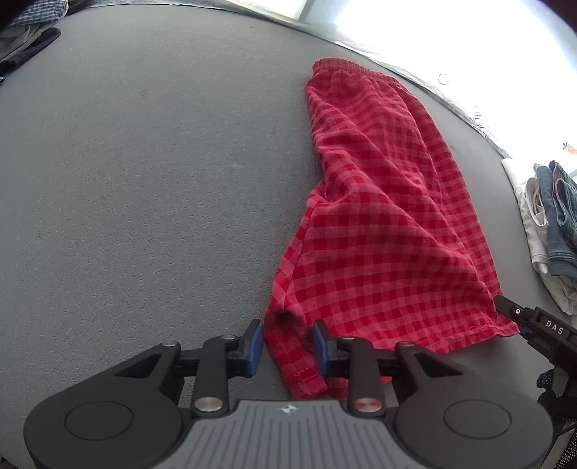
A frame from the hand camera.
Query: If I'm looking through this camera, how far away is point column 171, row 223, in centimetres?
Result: 16.4 cm
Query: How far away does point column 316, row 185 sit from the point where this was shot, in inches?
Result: 8.6 in
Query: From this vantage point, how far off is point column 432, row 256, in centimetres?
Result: 17.8 cm
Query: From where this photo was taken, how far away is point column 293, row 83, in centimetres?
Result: 27.8 cm
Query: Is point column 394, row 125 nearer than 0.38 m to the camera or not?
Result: Yes
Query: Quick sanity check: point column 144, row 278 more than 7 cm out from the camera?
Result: Yes
